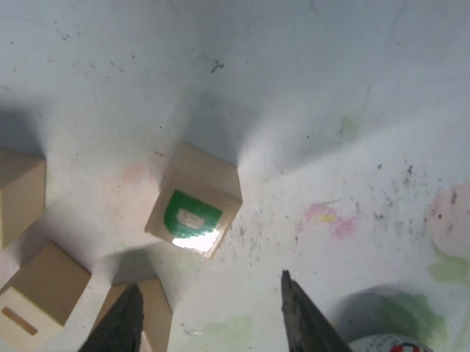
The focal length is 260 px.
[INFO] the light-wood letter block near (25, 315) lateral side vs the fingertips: Left.
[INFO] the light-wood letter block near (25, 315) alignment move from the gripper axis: 8.3 cm to the left; 3.1 cm down.
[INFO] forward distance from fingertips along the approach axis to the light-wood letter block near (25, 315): 1.0 cm.
